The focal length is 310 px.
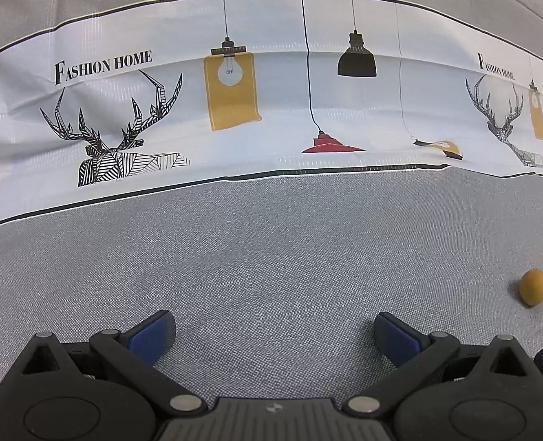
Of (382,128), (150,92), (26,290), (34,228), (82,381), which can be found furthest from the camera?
(382,128)

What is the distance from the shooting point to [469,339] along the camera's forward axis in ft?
0.431

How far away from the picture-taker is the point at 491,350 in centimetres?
7.1

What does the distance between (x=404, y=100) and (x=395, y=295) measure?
0.339 m

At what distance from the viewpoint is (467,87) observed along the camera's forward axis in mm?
391

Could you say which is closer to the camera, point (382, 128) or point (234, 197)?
point (234, 197)

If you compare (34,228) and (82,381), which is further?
(34,228)

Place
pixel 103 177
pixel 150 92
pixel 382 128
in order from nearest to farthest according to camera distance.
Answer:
pixel 103 177 → pixel 150 92 → pixel 382 128

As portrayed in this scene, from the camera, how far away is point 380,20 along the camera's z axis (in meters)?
0.339

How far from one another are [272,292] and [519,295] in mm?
177

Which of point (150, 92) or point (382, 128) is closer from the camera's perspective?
point (150, 92)

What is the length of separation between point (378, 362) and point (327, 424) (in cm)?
8.9

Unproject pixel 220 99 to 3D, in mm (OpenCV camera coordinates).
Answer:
(-63, -151, 351)

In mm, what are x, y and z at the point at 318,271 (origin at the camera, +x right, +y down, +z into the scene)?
(28, 30, 178)

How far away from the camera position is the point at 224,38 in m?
0.323

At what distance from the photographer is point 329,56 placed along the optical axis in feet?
1.162

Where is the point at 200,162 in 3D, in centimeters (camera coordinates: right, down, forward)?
(-7.2, -5.9, 29.8)

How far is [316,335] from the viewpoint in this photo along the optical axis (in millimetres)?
141

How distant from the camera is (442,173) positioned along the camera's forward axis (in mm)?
292

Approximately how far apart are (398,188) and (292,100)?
189mm

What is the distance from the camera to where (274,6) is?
31.7 cm

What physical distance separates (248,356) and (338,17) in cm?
40.5

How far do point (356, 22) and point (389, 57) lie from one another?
0.069 m
